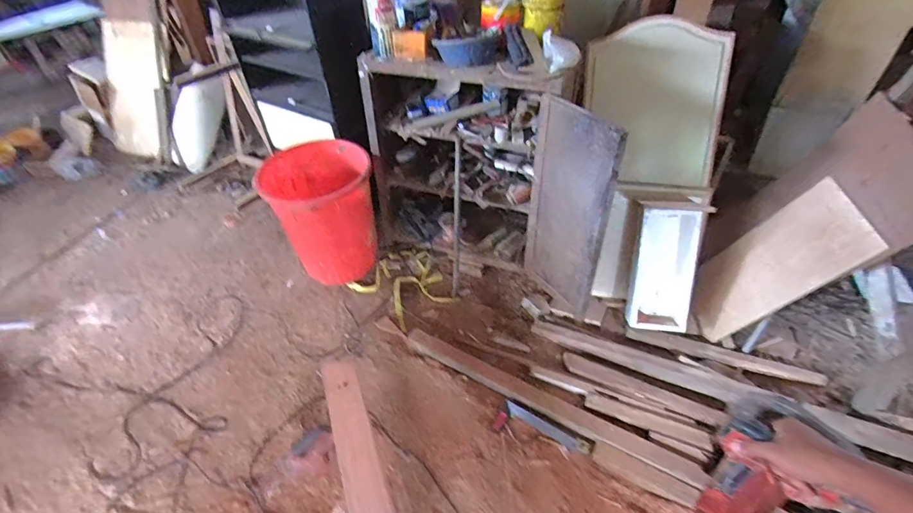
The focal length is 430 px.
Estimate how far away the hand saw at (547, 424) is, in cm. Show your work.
Opposite edges: (505, 404), (590, 452)
True size ~ 35.5 cm
Size in the image = sqrt((590 - 505)**2 + (452 - 404)**2) = 98 px
Depth = focal length * true size / size in the image = 430 * 35.5 / 98 = 155.8 cm
